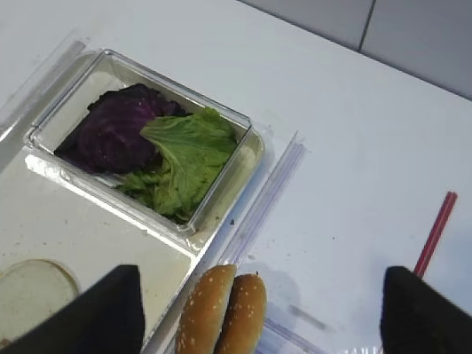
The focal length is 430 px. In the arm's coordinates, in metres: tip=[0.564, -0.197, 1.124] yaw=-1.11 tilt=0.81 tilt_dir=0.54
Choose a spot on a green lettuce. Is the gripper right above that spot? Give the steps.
Green lettuce: pixel (194, 144)
Going straight down, the gripper lands at: (284, 353)
Offset right in the image: about -0.092 m
Offset up in the image: about 0.204 m
Image right, in the arm's axes = (cos(yaw), sin(yaw)) = (cos(-1.11), sin(-1.11)) = (0.445, -0.896)
Image up, in the arm's axes = (-sin(yaw), cos(yaw)) = (0.896, 0.445)
Move = offset right * image right + offset up * image up = -0.092 * (0.445, -0.896) + 0.204 * (0.896, 0.445) = (0.142, 0.173) m
New position = tip + move = (0.564, -0.197) + (0.142, 0.173) = (0.706, -0.024) m
Distance to move = sqrt(0.142^2 + 0.173^2) = 0.224 m
Lined up (within 0.02 m)? 0.224 >= 0.02, so no
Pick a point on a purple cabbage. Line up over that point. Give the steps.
Purple cabbage: pixel (106, 143)
Going straight down, the gripper lands at: (284, 353)
Offset right in the image: about -0.179 m
Offset up in the image: about 0.196 m
Image right, in the arm's axes = (cos(yaw), sin(yaw)) = (cos(-1.11), sin(-1.11)) = (0.445, -0.896)
Image up, in the arm's axes = (-sin(yaw), cos(yaw)) = (0.896, 0.445)
Move = offset right * image right + offset up * image up = -0.179 * (0.445, -0.896) + 0.196 * (0.896, 0.445) = (0.096, 0.248) m
New position = tip + move = (0.564, -0.197) + (0.096, 0.248) = (0.660, 0.051) m
Distance to move = sqrt(0.096^2 + 0.248^2) = 0.266 m
Lined up already (within 0.02 m)? 0.266 >= 0.02, so no
